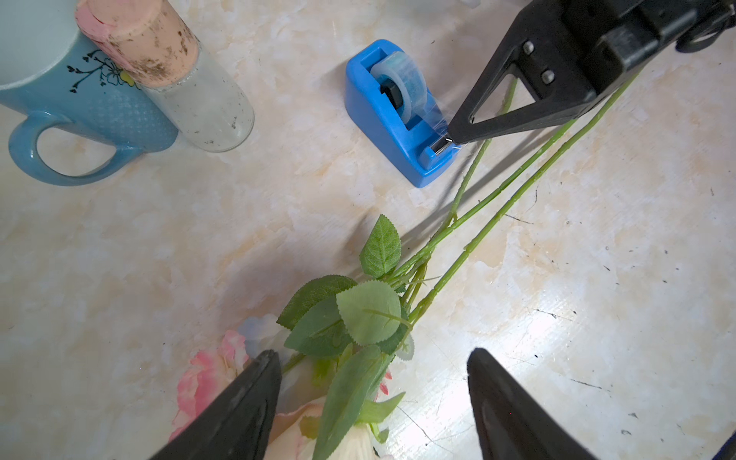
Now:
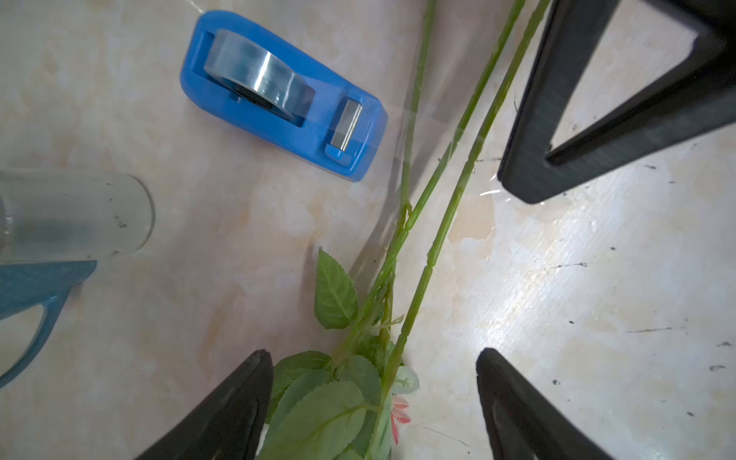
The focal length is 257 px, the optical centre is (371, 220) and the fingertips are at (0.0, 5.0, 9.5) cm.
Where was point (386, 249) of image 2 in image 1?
[426, 239]
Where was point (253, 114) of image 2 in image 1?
[385, 105]
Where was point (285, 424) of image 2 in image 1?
[345, 296]
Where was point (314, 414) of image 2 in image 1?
[374, 298]
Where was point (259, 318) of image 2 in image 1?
[294, 252]
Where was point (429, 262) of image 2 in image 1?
[457, 261]
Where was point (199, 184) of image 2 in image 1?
[297, 133]
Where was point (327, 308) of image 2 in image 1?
[372, 257]
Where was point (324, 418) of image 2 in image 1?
[377, 306]
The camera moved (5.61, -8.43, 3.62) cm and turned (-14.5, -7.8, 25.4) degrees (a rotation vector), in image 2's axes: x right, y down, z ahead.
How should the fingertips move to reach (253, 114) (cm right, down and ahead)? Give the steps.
In image 1: (385, 105)
Lens distortion: small
Corrected for the turn = (385, 105) rotated by (14.5, 7.8, -25.4) degrees = (349, 14)
Shift in y = 14 - 114 = -100 px
Pixels from centre = 14 - 220 = -206 px
Depth = (focal length × move down - pixels from centre × move ahead) / shift = (257 × (-8.43) - (-206) × 3.62) / (-100) = (-2166.51 - (-745.72)) / (-100) = -1420.79 / (-100) = 14.2 cm
Right of the camera ≈ -6.5 cm
Down from the camera ≈ -5.5 cm
Offset = (right, down, depth) - fingertips = (-6.5, -5.5, 14.2) - (0.0, 5.0, 9.5) = (-6.5, -10.5, 4.7) cm
Between the fingers? no
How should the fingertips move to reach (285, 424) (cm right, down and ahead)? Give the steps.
In image 1: (345, 296)
Lens distortion: small
Corrected for the turn = (345, 296) rotated by (14.5, 7.8, -25.4) degrees = (399, 227)
Shift in y = 227 - 424 = -197 px
Pixels from centre = 227 - 220 = 7 px
Depth = (focal length × move down - pixels from centre × move ahead) / shift = (257 × (-8.43) - 7 × 3.62) / (-197) = (-2166.51 - 25.34) / (-197) = -2191.85 / (-197) = 11.1 cm
Right of the camera ≈ -3.7 cm
Down from the camera ≈ 8.3 cm
Offset = (right, down, depth) - fingertips = (-3.7, 8.3, 11.1) - (0.0, 5.0, 9.5) = (-3.7, 3.3, 1.6) cm
Between the fingers? no
